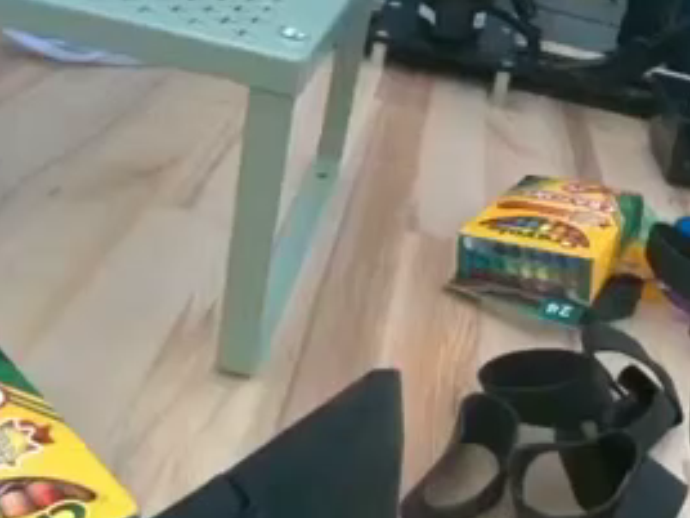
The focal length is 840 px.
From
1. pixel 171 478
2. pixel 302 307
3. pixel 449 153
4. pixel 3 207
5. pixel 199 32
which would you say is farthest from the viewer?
pixel 449 153

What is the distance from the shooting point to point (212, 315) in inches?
14.76

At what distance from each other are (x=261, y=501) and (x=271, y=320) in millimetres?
304

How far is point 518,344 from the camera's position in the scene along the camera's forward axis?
39.0 cm

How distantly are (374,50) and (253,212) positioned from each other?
17.90 inches

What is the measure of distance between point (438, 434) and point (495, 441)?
24 millimetres

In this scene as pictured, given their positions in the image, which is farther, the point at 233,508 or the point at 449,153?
the point at 449,153

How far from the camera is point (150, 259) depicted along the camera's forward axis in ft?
1.331

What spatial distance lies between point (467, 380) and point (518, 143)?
294 millimetres

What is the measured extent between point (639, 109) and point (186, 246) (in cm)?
46.0

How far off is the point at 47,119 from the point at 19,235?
129mm

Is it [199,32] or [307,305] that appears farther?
[307,305]

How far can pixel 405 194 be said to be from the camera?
19.95 inches

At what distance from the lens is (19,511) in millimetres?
242

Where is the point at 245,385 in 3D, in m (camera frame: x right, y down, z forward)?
(-0.038, 0.050, 0.340)

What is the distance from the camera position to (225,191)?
0.474 meters

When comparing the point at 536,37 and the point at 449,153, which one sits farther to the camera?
the point at 536,37

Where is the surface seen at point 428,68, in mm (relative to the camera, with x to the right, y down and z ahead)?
(74, -165, 720)

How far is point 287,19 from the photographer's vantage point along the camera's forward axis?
302 millimetres

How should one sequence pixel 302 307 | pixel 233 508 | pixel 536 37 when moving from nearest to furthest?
pixel 233 508 → pixel 302 307 → pixel 536 37

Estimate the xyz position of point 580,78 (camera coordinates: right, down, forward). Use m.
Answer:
(0.208, -0.159, 0.713)

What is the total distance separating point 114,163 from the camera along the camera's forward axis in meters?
0.479

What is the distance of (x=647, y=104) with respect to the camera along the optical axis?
70.5 cm
